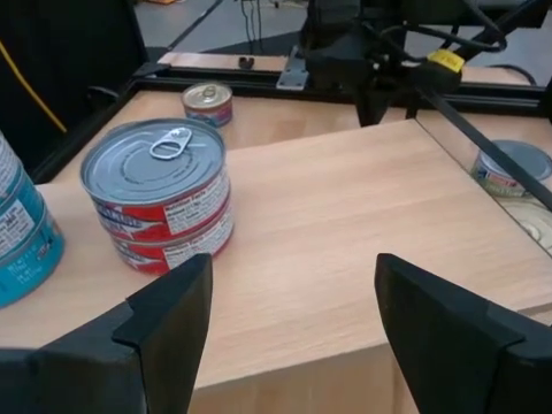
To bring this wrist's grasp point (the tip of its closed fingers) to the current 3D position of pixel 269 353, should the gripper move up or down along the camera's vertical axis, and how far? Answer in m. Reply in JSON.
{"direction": "down", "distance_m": 0.060}

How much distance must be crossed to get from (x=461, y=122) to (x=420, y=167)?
4.5 cm

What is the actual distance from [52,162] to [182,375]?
0.57 metres

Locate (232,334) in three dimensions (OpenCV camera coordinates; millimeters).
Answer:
(-25, 72, 209)

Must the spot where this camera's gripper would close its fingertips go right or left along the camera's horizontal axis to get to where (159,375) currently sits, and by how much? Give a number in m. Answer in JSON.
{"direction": "left", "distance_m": 0.025}

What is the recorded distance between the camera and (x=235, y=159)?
0.33 meters

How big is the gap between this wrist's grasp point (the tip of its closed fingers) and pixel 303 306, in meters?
0.12

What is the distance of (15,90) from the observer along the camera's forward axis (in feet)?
5.28

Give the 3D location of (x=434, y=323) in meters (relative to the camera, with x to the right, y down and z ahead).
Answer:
(0.032, 0.024, 0.077)

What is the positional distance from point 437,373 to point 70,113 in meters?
2.12

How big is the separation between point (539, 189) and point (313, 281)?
0.15 m

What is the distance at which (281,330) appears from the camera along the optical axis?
0.21 meters

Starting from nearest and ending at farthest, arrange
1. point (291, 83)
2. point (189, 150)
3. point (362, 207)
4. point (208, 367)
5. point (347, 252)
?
point (208, 367), point (189, 150), point (347, 252), point (362, 207), point (291, 83)

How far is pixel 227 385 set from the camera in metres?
0.19

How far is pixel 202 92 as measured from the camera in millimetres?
643

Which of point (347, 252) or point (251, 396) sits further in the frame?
point (251, 396)

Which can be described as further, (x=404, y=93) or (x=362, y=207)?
(x=404, y=93)

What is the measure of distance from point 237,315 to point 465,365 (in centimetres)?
16.4

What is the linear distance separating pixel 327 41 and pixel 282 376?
0.54 m

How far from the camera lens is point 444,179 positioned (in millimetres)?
301

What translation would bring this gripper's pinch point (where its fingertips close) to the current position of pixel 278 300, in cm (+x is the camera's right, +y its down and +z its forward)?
(-0.3, 3.6, 11.5)

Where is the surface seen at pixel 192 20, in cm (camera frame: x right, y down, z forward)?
(-76.5, -170.9, 336.7)

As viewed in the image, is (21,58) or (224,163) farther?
(21,58)

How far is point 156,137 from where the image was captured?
0.760 feet

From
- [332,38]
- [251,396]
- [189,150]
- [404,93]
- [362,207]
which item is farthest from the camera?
[332,38]

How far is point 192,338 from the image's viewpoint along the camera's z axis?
8.5 centimetres

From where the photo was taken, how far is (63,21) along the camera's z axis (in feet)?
5.27
